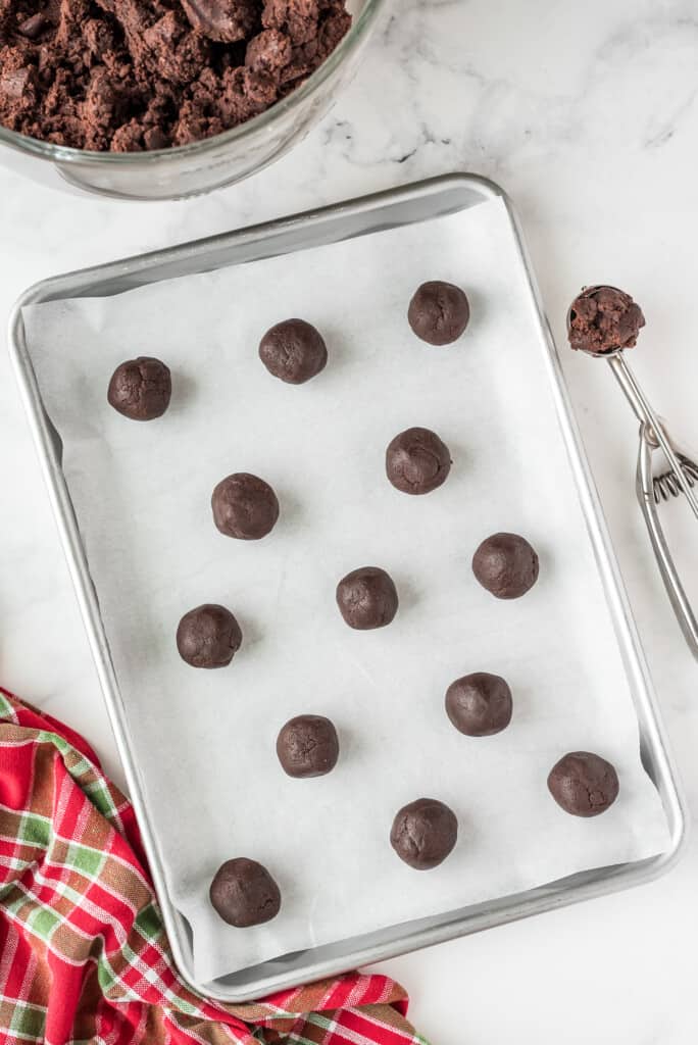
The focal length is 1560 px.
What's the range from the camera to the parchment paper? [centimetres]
99.1 cm
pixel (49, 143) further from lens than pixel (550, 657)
nope
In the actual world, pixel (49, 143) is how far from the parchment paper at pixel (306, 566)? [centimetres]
31.1 cm
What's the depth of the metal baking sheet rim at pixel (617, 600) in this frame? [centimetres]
97.6 cm
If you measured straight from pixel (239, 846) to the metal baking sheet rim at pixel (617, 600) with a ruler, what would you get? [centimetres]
28.4 cm
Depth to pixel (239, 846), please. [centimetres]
98.6 cm
